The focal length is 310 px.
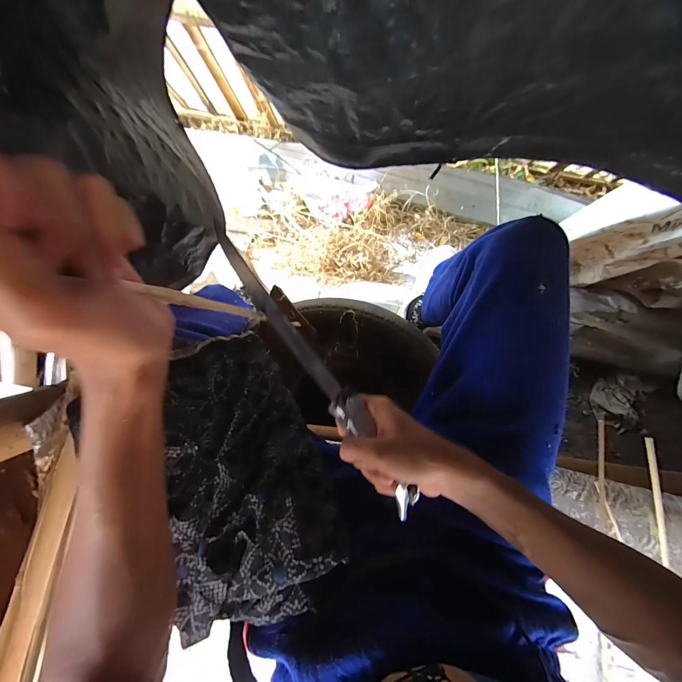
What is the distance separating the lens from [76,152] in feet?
1.200

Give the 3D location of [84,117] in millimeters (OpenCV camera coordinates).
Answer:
(-315, -275, 377)

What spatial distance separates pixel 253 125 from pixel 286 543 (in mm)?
1189

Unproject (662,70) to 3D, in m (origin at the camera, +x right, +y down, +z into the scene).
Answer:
(0.376, -0.317, 0.360)

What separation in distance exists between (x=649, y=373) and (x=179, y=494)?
116.1cm

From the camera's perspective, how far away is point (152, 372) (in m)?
0.165

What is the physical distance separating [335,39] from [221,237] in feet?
0.797

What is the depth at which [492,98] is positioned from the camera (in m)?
0.416

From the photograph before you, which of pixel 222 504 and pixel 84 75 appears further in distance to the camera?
pixel 84 75

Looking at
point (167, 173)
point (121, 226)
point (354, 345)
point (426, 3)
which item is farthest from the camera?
point (354, 345)

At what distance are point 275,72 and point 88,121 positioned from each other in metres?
0.240

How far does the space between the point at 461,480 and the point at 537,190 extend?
0.942 meters

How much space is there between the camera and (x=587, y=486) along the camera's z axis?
17.20 inches

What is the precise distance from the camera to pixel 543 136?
47.2 centimetres

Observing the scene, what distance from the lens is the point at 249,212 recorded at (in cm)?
99.5

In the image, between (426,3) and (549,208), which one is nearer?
(426,3)

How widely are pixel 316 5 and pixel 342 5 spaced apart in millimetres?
25

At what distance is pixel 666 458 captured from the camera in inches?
35.48

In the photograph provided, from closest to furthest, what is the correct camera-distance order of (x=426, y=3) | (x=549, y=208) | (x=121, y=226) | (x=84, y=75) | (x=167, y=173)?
(x=121, y=226)
(x=426, y=3)
(x=84, y=75)
(x=167, y=173)
(x=549, y=208)

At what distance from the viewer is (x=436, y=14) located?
310 mm

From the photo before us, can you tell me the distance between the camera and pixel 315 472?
0.342 metres

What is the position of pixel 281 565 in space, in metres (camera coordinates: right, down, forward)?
(-0.060, 0.224, 0.307)

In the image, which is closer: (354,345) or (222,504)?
(222,504)
